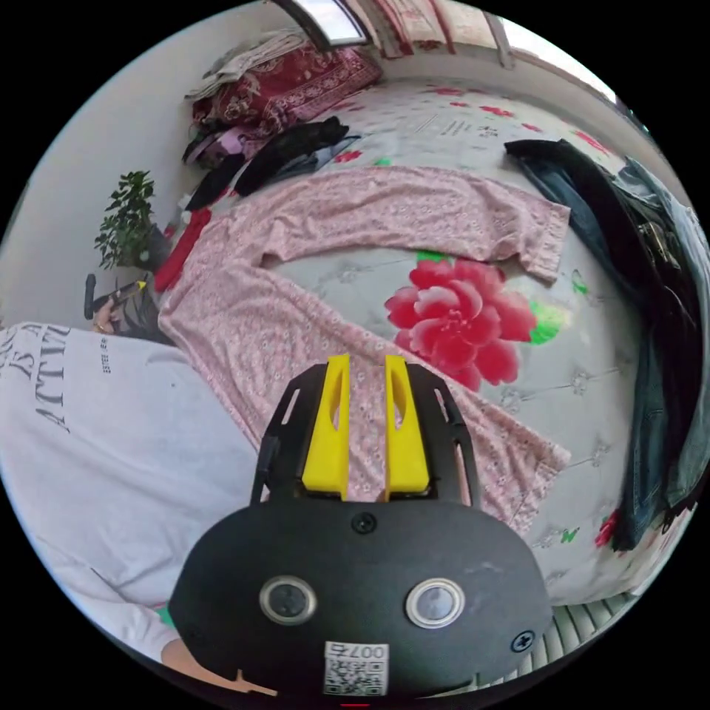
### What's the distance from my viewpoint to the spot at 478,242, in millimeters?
248

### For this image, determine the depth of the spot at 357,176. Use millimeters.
349

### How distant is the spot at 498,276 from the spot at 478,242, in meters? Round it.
0.06

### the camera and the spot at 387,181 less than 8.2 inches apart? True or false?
False.

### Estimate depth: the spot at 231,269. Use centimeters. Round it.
41

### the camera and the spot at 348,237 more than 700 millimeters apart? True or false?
False.

